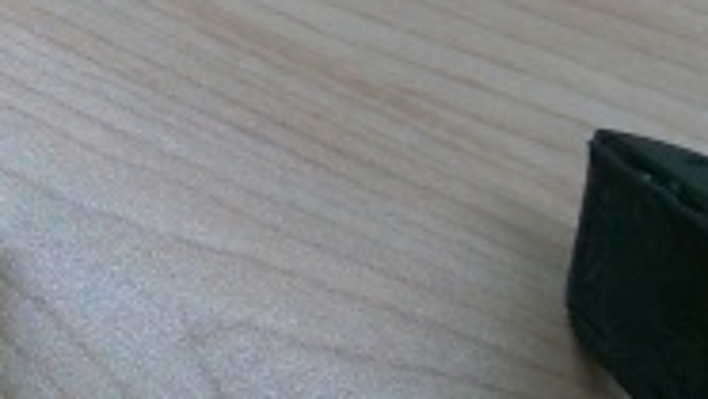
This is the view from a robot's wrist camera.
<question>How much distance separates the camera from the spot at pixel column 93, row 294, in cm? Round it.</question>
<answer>The depth is 10cm.</answer>
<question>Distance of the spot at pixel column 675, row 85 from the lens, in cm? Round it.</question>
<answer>About 13cm.</answer>
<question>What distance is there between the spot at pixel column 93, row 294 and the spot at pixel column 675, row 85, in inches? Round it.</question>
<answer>I'd say 3in.</answer>
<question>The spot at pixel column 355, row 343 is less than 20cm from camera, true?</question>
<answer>yes</answer>
